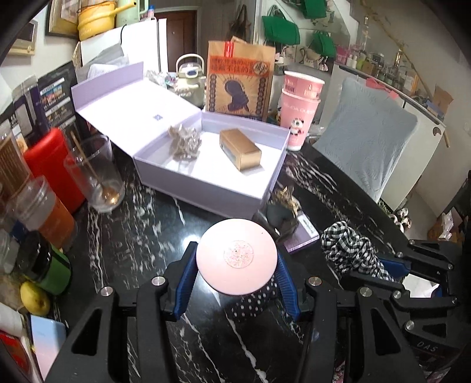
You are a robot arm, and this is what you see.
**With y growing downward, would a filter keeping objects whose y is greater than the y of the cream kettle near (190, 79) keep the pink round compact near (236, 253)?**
yes

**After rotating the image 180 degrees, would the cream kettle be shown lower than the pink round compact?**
yes

